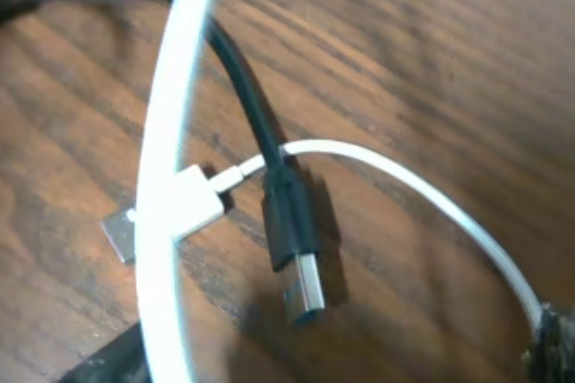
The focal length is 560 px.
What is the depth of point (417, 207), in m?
0.143
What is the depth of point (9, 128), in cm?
14.2
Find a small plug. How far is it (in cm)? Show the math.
Pixel: (287, 206)
Opposite edges: (280, 168), (305, 319)
Apparent span = √((305 - 280)² + (319 - 168)²) = 153 px
Actual span ≈ 3.6 cm
Distance = focal length × actual span / apparent span = 560 × 3.6 / 153 = 13.2 cm
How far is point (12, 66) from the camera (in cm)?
14.9
